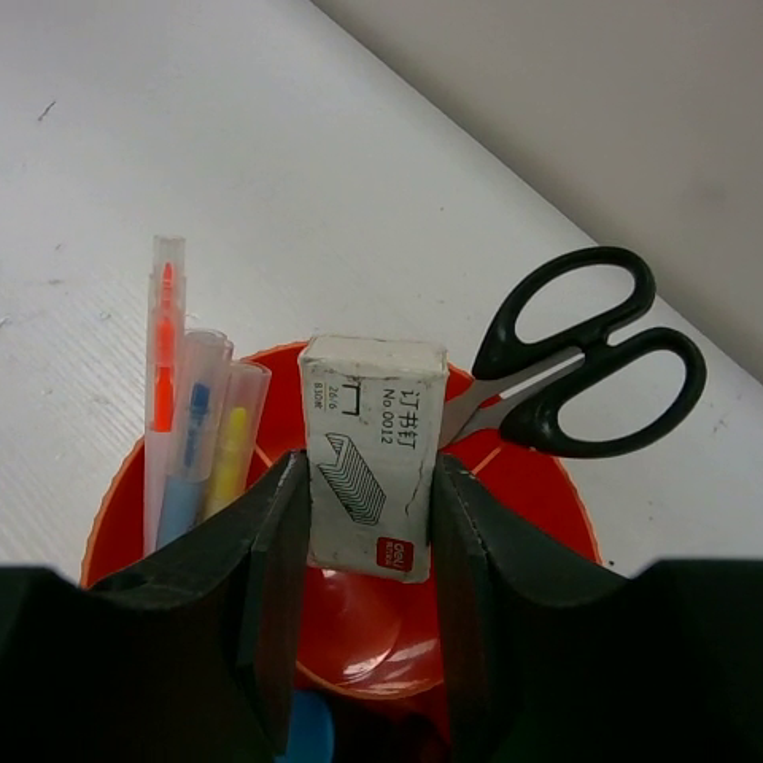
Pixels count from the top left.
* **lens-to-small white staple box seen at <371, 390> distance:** 123 millimetres
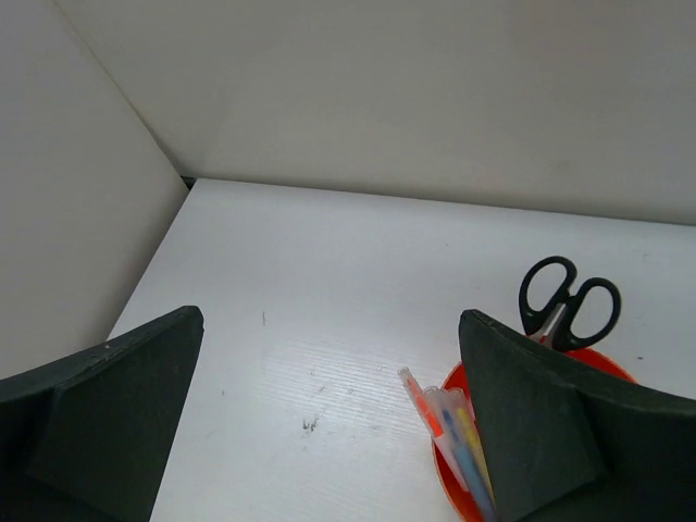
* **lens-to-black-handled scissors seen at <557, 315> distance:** 297 millimetres
